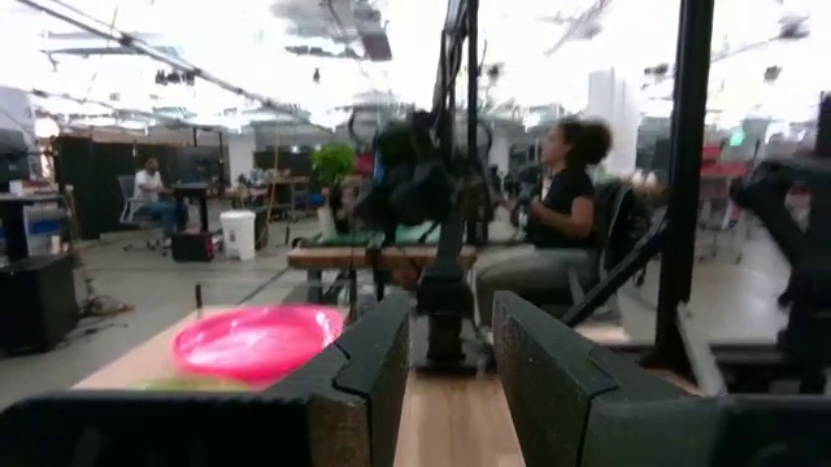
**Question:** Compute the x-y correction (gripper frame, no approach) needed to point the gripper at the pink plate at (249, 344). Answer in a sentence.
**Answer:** The alignment correction needed for the pink plate at (249, 344) in the gripper's own frame is 18.2cm left and 19.3cm down.

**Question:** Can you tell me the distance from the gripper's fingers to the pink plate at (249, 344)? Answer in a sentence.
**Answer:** The gap from the gripper tips to the pink plate at (249, 344) is around 37.5cm.

